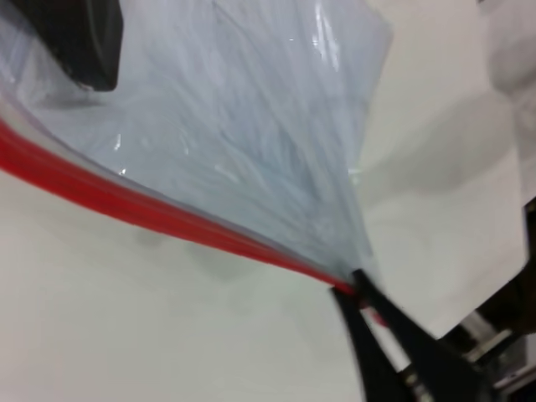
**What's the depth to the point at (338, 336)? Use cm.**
60.8

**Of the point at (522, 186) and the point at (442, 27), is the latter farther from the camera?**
nope

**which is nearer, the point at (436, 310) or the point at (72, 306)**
point at (72, 306)

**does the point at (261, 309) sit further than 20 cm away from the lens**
yep

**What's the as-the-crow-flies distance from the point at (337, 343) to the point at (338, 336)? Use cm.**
1.5

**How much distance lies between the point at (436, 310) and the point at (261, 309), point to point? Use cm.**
32.0

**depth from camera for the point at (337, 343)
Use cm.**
61.7

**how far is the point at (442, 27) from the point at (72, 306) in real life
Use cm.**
35.9

